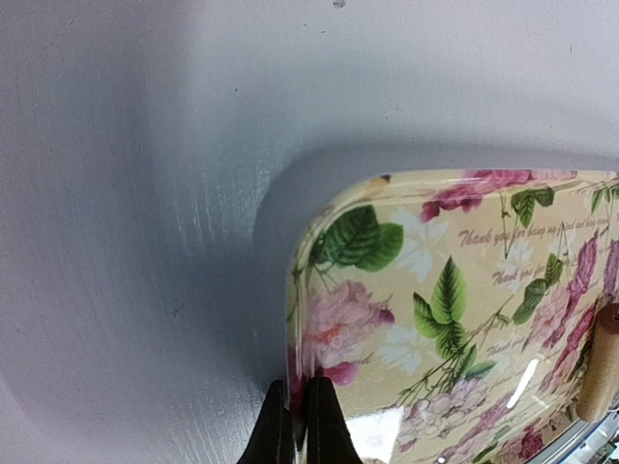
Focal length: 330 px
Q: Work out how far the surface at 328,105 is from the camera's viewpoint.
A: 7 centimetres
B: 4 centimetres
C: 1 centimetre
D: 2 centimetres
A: A
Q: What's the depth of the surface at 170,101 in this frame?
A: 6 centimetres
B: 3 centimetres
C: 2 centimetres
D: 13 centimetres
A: A
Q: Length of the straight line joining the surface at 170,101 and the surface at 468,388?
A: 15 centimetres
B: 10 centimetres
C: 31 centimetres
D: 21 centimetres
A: A
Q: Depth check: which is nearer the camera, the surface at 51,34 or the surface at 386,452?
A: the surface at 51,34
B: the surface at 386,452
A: A
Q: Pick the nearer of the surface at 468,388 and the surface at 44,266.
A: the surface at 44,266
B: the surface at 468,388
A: A
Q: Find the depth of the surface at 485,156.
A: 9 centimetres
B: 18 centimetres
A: A
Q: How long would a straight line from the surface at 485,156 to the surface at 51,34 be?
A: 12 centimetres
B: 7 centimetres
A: A
